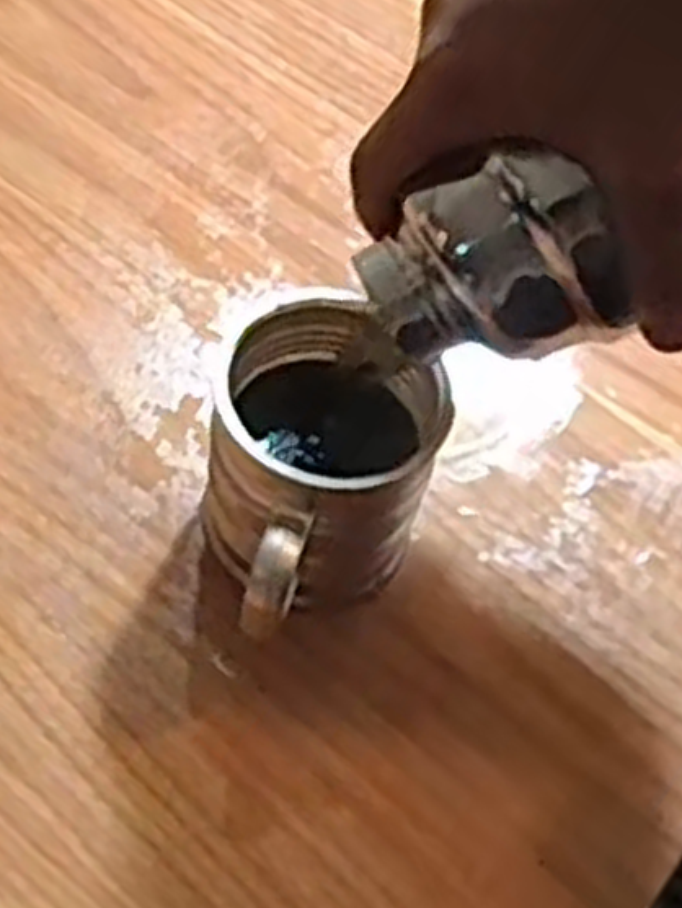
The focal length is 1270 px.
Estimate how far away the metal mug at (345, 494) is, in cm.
41.9
